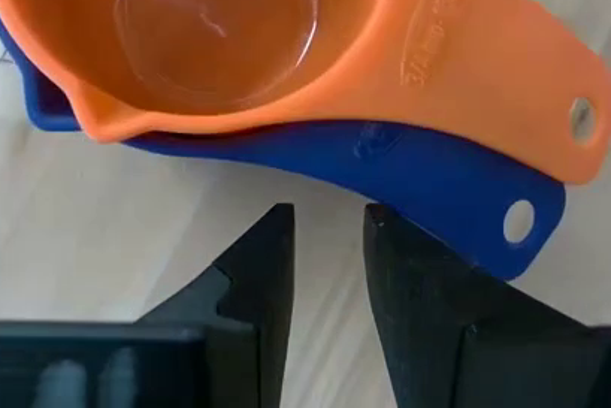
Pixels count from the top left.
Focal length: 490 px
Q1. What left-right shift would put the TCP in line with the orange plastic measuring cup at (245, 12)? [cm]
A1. left by 2.3

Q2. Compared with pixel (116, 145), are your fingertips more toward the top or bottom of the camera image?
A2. Bottom

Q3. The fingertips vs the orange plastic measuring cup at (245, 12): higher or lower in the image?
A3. Lower

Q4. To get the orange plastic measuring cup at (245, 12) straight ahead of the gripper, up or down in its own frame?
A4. up

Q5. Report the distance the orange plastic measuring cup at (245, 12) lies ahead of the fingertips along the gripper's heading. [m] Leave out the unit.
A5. 0.041

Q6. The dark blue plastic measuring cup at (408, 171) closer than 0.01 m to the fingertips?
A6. No

